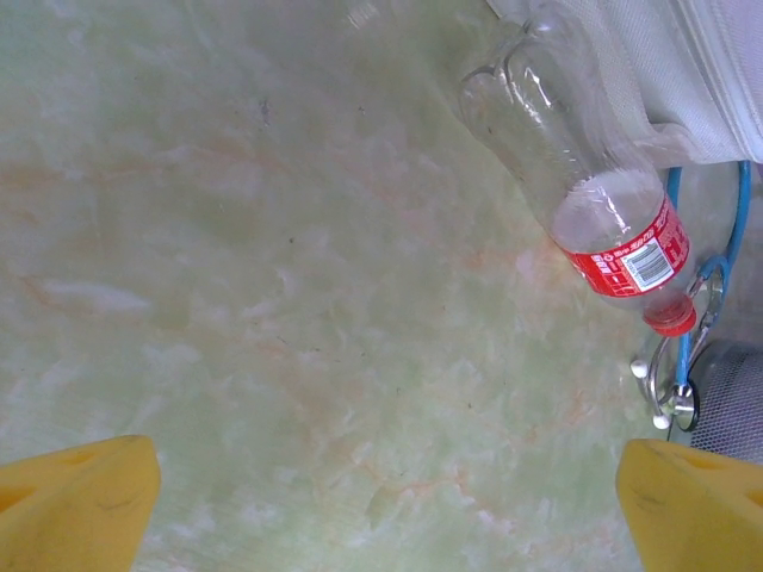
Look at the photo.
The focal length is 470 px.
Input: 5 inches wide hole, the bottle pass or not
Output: Yes.
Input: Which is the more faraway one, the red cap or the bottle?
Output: red cap
